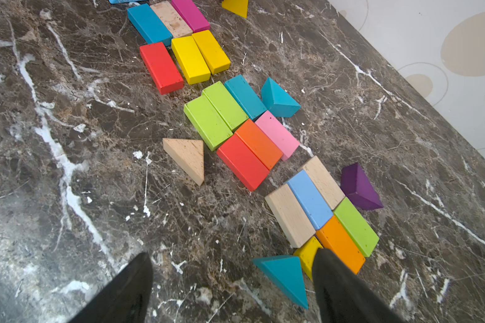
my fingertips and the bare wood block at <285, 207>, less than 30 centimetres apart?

Yes.

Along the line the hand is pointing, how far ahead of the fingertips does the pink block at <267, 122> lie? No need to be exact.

Approximately 19 centimetres.

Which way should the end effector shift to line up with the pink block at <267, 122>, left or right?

Right.

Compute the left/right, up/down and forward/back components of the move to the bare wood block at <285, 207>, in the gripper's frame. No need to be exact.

6 centimetres right, then 8 centimetres down, then 12 centimetres forward.

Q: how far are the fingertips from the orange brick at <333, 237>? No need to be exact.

Approximately 19 centimetres.

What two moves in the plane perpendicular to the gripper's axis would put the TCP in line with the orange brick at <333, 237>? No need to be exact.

11 centimetres right, then 11 centimetres down.

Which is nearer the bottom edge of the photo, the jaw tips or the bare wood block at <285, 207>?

The jaw tips.

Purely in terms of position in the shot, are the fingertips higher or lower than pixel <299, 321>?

Higher.

